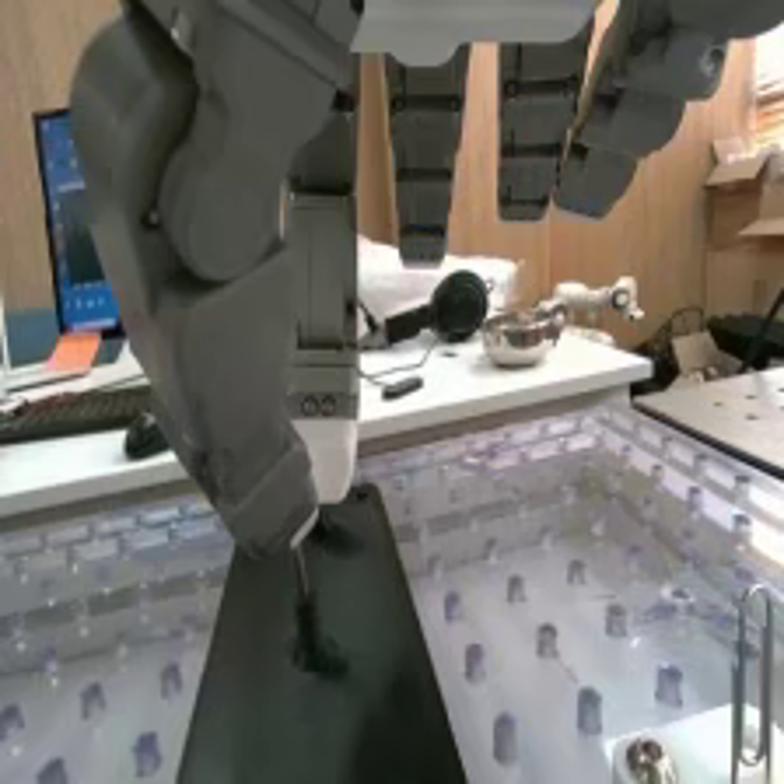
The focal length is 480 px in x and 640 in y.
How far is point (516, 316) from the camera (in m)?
0.743
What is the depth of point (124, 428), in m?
0.689
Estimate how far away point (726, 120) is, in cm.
275.4
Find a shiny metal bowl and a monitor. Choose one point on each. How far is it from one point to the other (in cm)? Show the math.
Shiny metal bowl: pixel (523, 337), depth ≈ 68.9 cm
Monitor: pixel (85, 299), depth ≈ 87.9 cm
Offset across the image ≈ 76.0 cm
Depth offset = 87.9 - 68.9 = 19.0 cm
Total distance = √(offset across the image² + depth offset²) = √(76.0² + 19.0²) = 78.3 cm
